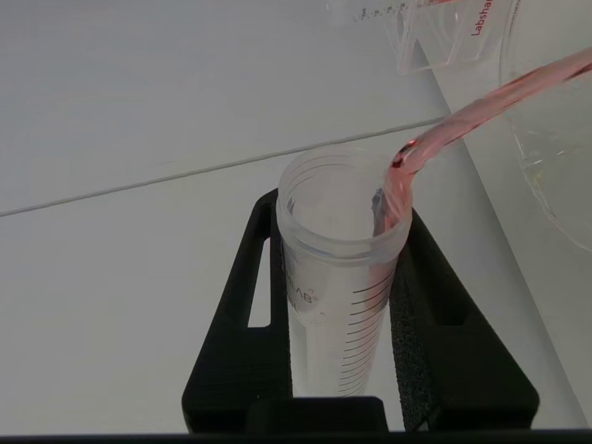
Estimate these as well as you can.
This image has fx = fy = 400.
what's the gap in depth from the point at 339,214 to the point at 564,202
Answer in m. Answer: approximately 0.161 meters
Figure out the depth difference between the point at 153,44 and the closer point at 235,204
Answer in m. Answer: approximately 0.093 meters
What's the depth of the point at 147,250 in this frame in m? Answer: approximately 0.401 meters
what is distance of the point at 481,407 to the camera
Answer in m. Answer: approximately 0.062 meters
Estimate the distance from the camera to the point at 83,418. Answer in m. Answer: approximately 0.348 meters
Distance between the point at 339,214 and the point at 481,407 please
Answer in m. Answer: approximately 0.075 meters
